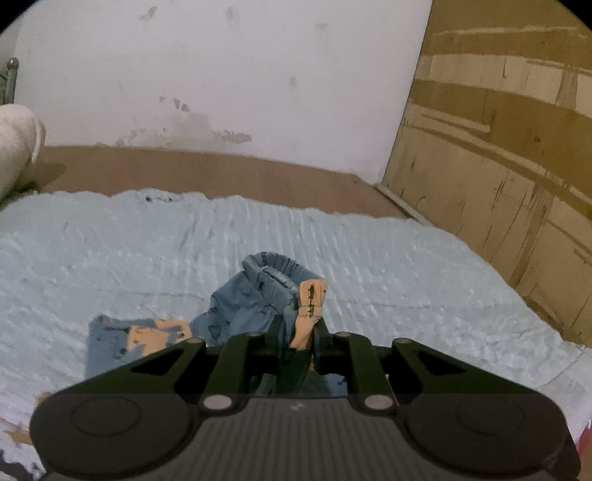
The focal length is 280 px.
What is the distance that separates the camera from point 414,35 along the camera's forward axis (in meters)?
0.980

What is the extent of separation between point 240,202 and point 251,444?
53.5 centimetres

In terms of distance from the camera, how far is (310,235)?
0.483 meters

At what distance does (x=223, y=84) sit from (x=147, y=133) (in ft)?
1.387

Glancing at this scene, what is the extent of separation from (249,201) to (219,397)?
0.532 m

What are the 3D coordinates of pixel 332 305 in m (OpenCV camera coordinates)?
(0.041, 0.063, 0.343)

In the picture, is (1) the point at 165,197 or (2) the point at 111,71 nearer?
(1) the point at 165,197

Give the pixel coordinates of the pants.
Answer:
(255,296)

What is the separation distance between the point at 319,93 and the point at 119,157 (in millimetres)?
926

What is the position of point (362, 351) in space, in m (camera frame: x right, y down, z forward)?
(0.021, 0.032, 0.087)

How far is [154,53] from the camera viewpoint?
2.791 ft

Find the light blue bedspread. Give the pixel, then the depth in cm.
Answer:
(407, 266), 48.2 cm

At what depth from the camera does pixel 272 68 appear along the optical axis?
39.95 inches

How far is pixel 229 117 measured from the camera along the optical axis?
1.104 meters

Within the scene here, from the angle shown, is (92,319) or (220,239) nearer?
(92,319)

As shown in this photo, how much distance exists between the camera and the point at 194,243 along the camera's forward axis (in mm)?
399

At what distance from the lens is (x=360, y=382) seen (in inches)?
2.68

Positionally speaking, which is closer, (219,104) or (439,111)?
(439,111)

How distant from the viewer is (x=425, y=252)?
541mm
